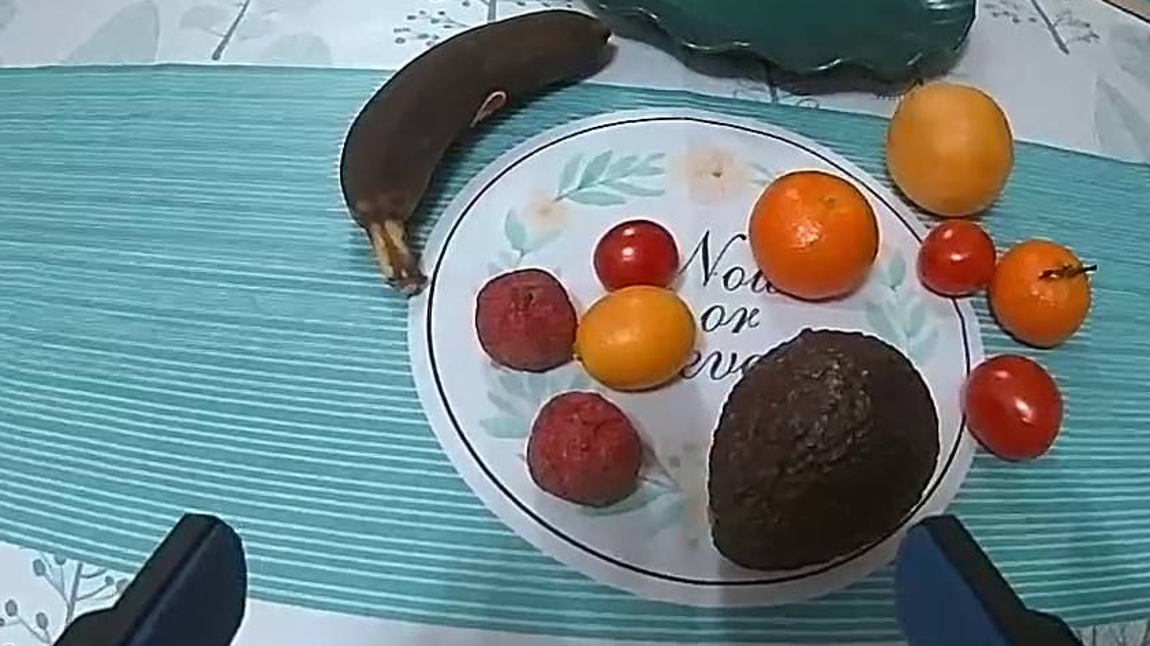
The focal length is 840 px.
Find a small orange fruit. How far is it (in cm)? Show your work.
Location: (637, 336)
Edge pixels: (577, 339), (698, 339)
Size in pixels = 698 − 577 = 121 px
True size ≈ 3.7 cm
Distance from the camera = focal length × true size ÷ size in pixels = 840 × 3.7 ÷ 121 = 25.7 cm
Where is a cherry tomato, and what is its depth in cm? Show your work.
Location: (637, 254)
Edge pixels: (593, 256), (679, 251)
Size in pixels = √((679 − 593)² + (256 − 251)²) = 86 px
True size ≈ 2.8 cm
Distance from the camera = focal length × true size ÷ size in pixels = 840 × 2.8 ÷ 86 = 27.3 cm
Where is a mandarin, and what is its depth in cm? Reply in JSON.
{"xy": [1040, 292], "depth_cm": 26.3}
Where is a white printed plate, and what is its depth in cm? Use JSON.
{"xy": [555, 545], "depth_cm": 23.3}
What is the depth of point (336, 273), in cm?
28.6
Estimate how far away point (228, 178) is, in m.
0.310
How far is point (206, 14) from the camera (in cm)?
37.7
